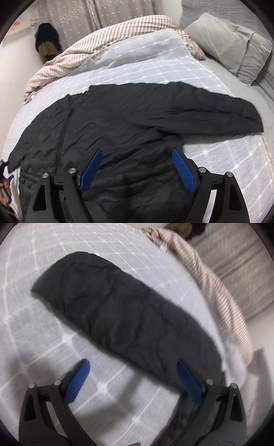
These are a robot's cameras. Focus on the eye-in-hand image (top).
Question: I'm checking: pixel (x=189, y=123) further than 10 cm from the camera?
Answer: yes

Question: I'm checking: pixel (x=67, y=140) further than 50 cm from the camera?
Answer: no

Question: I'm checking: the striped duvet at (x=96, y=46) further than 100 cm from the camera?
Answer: no

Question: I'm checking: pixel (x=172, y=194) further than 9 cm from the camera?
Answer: yes

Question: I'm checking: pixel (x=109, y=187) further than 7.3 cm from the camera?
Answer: yes

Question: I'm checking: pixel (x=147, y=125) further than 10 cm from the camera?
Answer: yes

